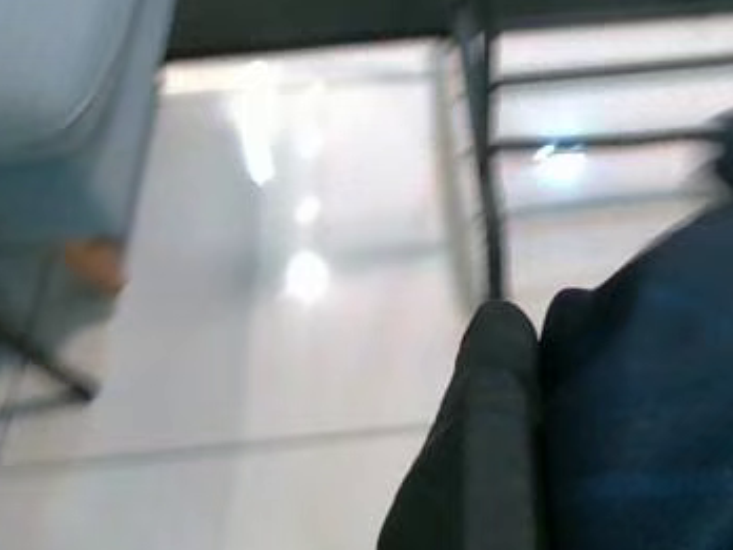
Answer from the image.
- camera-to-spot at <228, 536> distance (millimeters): 856
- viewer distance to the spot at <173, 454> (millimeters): 912
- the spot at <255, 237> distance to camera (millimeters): 1063
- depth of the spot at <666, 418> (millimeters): 67
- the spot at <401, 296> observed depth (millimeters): 985
